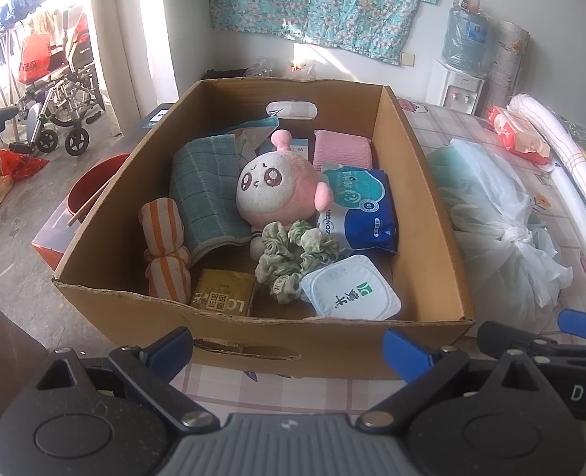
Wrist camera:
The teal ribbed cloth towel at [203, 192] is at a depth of 303 millimeters.
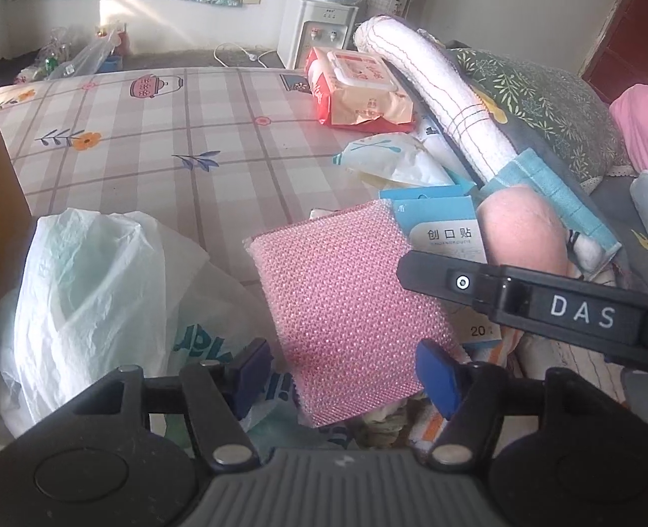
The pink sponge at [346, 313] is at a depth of 170 millimeters.
